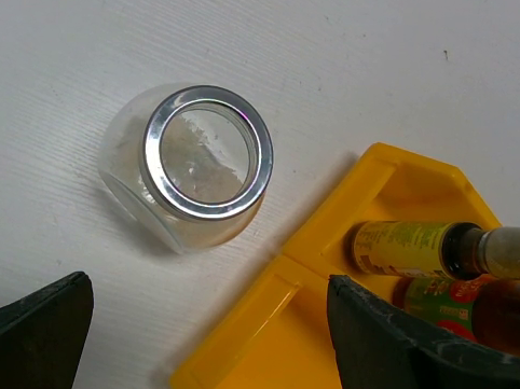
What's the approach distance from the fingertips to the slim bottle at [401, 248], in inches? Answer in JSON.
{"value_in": 3.7}
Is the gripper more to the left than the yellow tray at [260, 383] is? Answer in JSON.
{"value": true}
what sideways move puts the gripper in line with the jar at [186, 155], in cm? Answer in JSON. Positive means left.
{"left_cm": 1.3}
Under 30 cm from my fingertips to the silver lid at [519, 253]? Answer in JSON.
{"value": true}
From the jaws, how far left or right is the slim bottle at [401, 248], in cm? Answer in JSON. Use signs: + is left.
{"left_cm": -12.6}
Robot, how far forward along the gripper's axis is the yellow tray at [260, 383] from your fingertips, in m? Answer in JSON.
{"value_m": 0.037}
